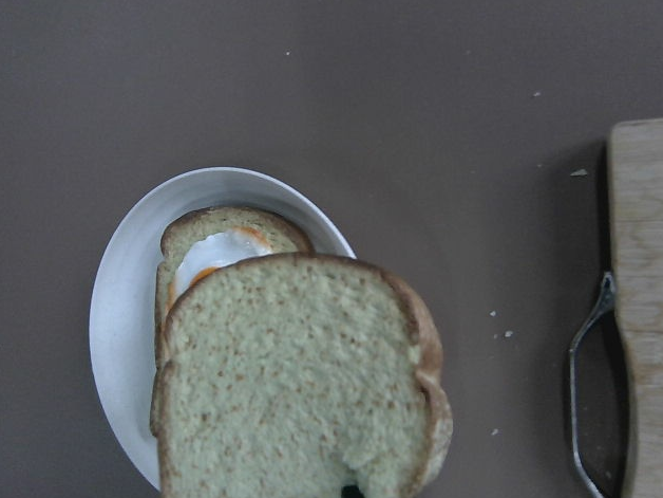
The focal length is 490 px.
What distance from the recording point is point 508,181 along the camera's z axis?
0.235 m

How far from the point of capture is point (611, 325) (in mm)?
213

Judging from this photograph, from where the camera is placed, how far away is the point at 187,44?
1.043 feet

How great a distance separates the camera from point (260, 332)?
16.8 cm

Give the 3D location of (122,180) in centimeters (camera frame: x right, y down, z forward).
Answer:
(-14.7, -4.8, 34.4)

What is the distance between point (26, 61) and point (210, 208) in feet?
0.768

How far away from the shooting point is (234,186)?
0.282 metres

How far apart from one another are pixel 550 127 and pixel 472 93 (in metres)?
0.041

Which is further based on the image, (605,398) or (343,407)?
(605,398)

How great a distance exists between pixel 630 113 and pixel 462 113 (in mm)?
73

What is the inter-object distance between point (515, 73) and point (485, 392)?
0.156 meters

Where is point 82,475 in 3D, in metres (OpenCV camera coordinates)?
(-0.186, 0.170, 0.366)

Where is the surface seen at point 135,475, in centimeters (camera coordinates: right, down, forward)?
(-13.8, 15.9, 34.4)

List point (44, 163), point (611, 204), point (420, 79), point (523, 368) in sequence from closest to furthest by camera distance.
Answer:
1. point (611, 204)
2. point (523, 368)
3. point (420, 79)
4. point (44, 163)

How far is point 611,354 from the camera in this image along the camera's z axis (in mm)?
215

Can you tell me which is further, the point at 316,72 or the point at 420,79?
the point at 316,72

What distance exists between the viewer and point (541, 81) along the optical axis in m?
0.229

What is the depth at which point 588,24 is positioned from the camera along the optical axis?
8.65 inches

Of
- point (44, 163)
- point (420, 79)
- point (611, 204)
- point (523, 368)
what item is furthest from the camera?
point (44, 163)

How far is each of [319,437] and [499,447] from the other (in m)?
0.125

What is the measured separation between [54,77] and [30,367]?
0.228 meters

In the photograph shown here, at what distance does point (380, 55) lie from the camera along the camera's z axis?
0.262 metres

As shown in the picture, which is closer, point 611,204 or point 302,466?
point 302,466
